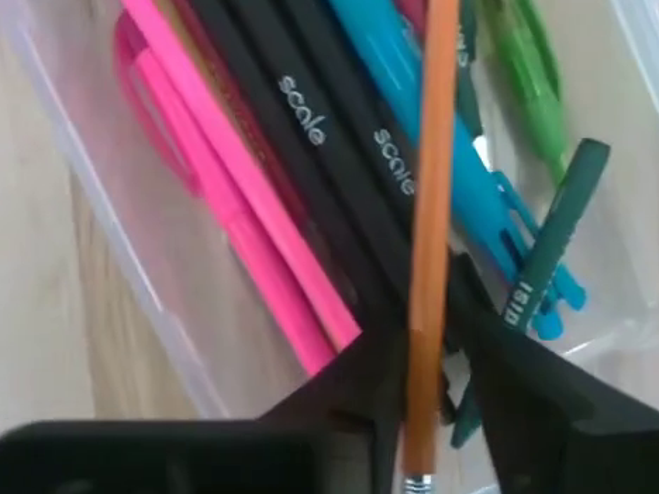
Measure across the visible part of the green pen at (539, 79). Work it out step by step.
Physical size ≈ 1.3 cm
Opposite edges: (511, 90), (556, 73)
Size in the image = √((556 - 511)² + (90 - 73)²) = 48 px
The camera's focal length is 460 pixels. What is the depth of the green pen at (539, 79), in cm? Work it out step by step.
Distance from the camera = focal length · physical size / size in the image = 460 · 1.3 / 48 = 12.5 cm
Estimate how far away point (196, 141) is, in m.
0.118
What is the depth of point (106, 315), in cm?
13.4
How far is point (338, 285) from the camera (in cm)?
12.2
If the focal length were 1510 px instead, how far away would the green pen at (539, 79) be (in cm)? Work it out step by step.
Distance from the camera = focal length · physical size / size in the image = 1510 · 1.3 / 48 = 40.9 cm
